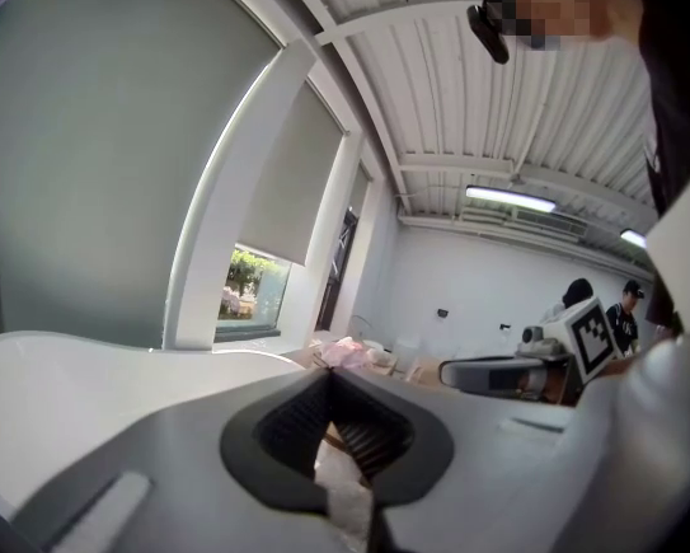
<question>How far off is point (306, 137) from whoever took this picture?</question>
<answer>Point (306, 137) sits about 51.1 in away.</answer>
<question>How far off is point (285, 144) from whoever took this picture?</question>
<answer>Point (285, 144) sits about 44.7 in away.</answer>
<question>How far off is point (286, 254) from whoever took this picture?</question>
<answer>Point (286, 254) sits about 55.3 in away.</answer>
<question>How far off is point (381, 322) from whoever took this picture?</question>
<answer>Point (381, 322) sits about 136.0 in away.</answer>
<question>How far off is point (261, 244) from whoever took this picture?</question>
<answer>Point (261, 244) sits about 46.1 in away.</answer>
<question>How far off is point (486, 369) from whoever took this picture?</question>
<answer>Point (486, 369) sits about 6.1 in away.</answer>
